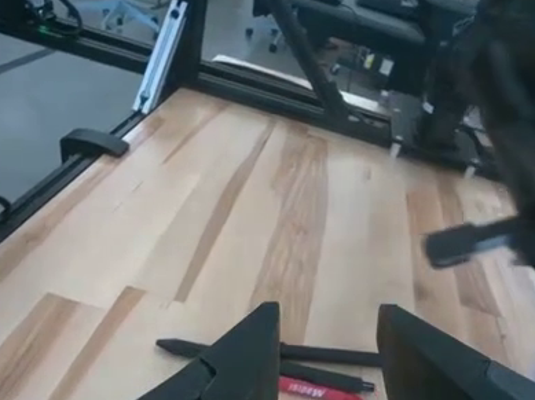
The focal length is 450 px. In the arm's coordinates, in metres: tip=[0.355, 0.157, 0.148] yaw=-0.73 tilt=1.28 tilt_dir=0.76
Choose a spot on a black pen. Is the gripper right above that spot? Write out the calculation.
Black pen: pixel (184, 345)
Going straight down, the gripper lands: below the picture
Error right in the picture ≈ -0.038 m
Error up in the picture ≈ 0.114 m
Picture right, in the arm's axes = (cos(yaw), sin(yaw)) = (cos(-0.73), sin(-0.73)) = (0.745, -0.667)
Picture up, in the arm's axes = (-sin(yaw), cos(yaw)) = (0.667, 0.745)
Move = error right * picture right + error up * picture up = -0.038 * (0.745, -0.667) + 0.114 * (0.667, 0.745) = (0.048, 0.110) m
Goal = tip + move = (0.355, 0.157) + (0.048, 0.110) = (0.403, 0.267) m
Length of the move = sqrt(0.048^2 + 0.110^2) = 0.120 m
Lined up (within 0.02 m)? 0.120 >= 0.02, so no
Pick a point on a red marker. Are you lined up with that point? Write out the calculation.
Red marker: pixel (292, 385)
Going straight down, the gripper lands: below the picture
Error right in the picture ≈ 0.034 m
Error up in the picture ≈ 0.095 m
Picture right, in the arm's axes = (cos(yaw), sin(yaw)) = (cos(-0.73), sin(-0.73)) = (0.745, -0.667)
Picture up, in the arm's axes = (-sin(yaw), cos(yaw)) = (0.667, 0.745)
Move = error right * picture right + error up * picture up = 0.034 * (0.745, -0.667) + 0.095 * (0.667, 0.745) = (0.089, 0.048) m
Goal = tip + move = (0.355, 0.157) + (0.089, 0.048) = (0.444, 0.205) m
Length of the move = sqrt(0.089^2 + 0.048^2) = 0.101 m
Lined up (within 0.02 m)? 0.101 >= 0.02, so no
